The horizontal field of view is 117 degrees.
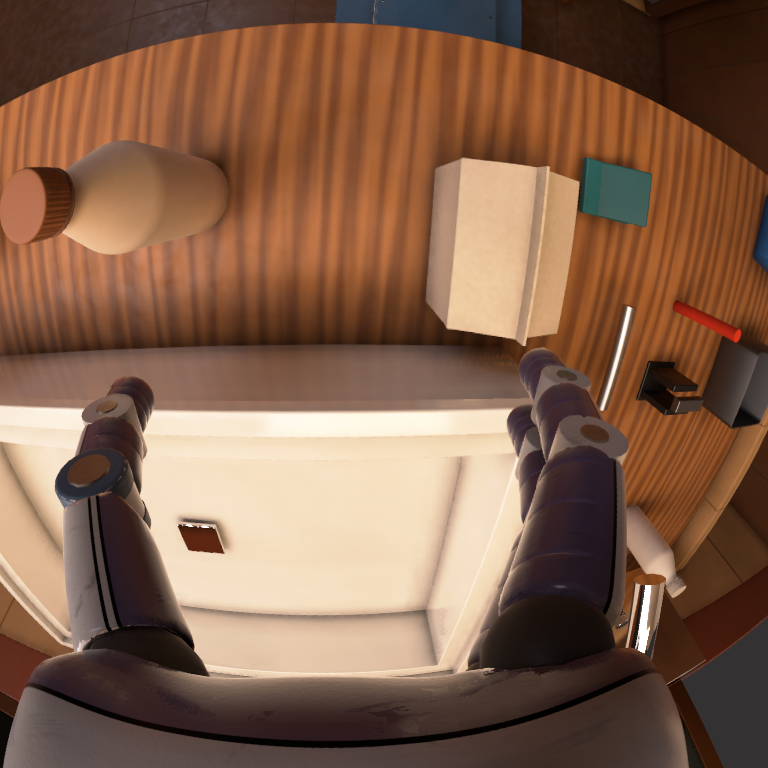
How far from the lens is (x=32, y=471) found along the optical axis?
1.202 ft

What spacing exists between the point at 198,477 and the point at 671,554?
0.708 meters

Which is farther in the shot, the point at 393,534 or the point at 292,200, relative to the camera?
the point at 393,534

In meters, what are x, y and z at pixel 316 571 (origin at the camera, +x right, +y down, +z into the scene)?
(-0.096, 0.267, 0.485)

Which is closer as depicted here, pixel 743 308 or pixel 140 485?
pixel 140 485

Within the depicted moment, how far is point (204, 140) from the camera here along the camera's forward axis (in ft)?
0.869

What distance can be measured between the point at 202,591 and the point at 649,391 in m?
0.738

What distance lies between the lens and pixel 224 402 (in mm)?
227

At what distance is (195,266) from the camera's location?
0.317 m

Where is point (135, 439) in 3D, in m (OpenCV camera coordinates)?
(-0.071, 0.016, 0.090)

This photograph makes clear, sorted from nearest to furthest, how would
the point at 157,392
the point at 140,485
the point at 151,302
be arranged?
the point at 140,485, the point at 157,392, the point at 151,302

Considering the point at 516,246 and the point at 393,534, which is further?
the point at 393,534

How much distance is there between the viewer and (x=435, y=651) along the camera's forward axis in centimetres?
48.8

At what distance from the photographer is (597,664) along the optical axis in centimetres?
2.7

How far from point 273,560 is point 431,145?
1.736 ft

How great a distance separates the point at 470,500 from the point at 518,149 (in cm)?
36.1

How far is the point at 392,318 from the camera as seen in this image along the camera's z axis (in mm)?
364

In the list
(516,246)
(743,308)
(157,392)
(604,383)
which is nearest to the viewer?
(516,246)

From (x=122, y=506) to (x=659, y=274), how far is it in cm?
52.4

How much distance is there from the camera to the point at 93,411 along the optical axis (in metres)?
0.091

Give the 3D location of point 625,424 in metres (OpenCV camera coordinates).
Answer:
(0.348, 0.058, 0.465)

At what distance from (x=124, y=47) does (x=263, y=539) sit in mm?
1558

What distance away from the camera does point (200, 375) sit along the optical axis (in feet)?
0.963
